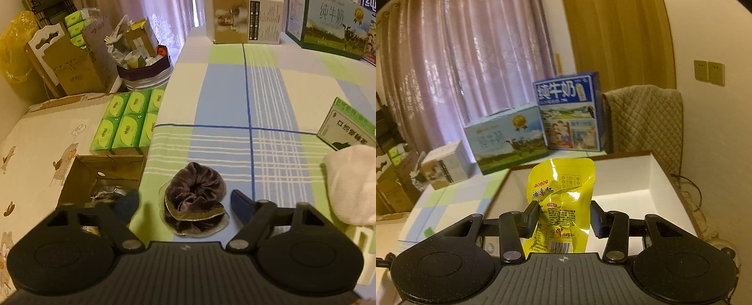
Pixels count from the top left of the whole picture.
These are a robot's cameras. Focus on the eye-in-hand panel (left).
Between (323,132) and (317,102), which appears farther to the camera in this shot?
(317,102)

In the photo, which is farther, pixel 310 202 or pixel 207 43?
pixel 207 43

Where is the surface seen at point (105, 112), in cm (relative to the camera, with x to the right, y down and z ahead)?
(-28.3, -13.6, 57.6)

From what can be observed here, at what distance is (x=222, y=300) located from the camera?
37 millimetres

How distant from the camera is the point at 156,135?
24.0 cm

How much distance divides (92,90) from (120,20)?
2.581ft

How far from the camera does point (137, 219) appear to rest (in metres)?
0.174

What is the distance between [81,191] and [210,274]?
1.648 ft

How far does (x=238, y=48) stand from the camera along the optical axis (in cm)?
37.2

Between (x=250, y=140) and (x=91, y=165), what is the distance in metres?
0.432

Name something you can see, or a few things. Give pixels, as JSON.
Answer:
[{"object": "white cloth", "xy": [357, 185]}]

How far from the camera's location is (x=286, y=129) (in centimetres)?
22.1

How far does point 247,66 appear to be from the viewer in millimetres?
319

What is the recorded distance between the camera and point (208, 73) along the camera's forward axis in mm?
312

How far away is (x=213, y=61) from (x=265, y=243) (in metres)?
0.354

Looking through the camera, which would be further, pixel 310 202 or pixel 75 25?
pixel 75 25

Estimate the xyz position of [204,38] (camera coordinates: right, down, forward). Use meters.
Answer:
(0.045, -0.305, 0.421)

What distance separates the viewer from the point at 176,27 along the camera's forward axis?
1196 millimetres
